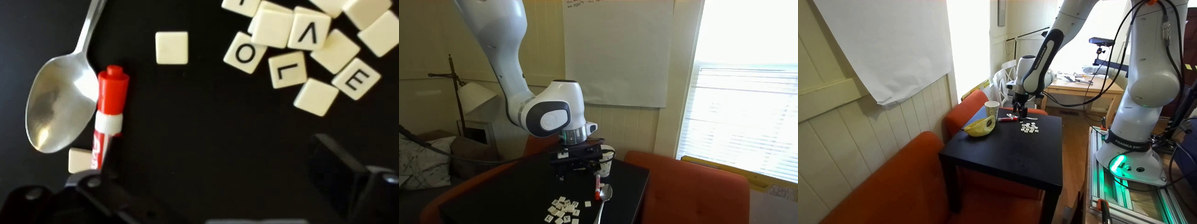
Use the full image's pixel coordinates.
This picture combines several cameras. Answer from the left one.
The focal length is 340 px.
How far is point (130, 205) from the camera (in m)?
0.095
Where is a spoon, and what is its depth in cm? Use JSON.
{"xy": [58, 103], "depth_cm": 21.3}
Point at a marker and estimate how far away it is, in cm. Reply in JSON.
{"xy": [110, 98], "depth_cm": 20.1}
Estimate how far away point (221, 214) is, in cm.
23.8
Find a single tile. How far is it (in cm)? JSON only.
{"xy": [172, 47], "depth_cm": 19.8}
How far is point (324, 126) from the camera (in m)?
0.205
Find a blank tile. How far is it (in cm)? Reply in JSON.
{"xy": [79, 160], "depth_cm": 23.5}
